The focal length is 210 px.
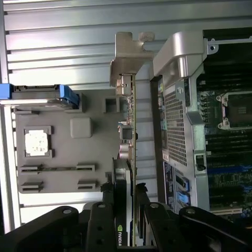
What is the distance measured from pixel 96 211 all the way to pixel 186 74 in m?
0.22

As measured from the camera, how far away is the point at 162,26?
1.414 ft

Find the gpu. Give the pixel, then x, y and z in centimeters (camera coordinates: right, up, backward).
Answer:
(129, 131), at (0.2, -0.4, -15.4)

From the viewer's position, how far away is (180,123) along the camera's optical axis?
0.30 meters

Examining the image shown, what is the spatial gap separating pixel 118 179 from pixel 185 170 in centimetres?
18.2

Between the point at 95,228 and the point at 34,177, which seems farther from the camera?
the point at 34,177

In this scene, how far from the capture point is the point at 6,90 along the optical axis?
255 millimetres

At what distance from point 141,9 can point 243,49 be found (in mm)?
220

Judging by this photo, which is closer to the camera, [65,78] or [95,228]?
[95,228]

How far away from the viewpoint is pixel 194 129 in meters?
0.27

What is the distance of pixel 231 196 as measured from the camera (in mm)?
424

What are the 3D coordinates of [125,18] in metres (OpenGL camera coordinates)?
(-0.001, 0.220, -0.425)

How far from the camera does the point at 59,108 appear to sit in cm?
35.3

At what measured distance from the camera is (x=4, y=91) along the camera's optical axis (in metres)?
0.26

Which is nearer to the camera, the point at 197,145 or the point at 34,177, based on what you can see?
the point at 197,145

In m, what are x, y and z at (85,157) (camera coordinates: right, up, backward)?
(-0.083, -0.063, -0.415)

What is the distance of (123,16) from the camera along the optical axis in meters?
0.42

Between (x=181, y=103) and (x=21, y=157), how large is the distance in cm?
32.2
